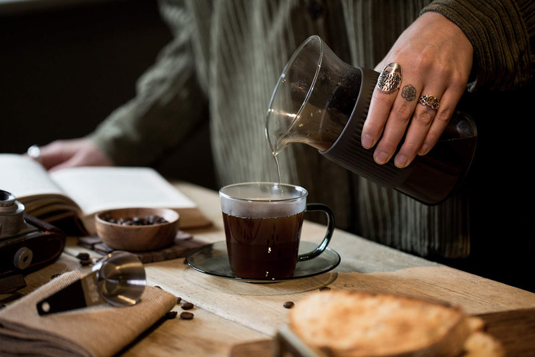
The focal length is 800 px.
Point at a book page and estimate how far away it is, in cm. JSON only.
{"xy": [118, 188], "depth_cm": 96.0}
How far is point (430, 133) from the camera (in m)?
0.682
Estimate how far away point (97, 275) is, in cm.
62.0
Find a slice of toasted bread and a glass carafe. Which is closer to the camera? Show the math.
Slice of toasted bread: pixel (379, 325), depth ≈ 53.7 cm
Glass carafe: pixel (340, 122), depth ≈ 68.7 cm
Depths: 53.7 < 68.7
Answer: slice of toasted bread
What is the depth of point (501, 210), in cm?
90.3
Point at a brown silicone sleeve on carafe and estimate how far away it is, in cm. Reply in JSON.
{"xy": [353, 144], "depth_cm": 68.4}
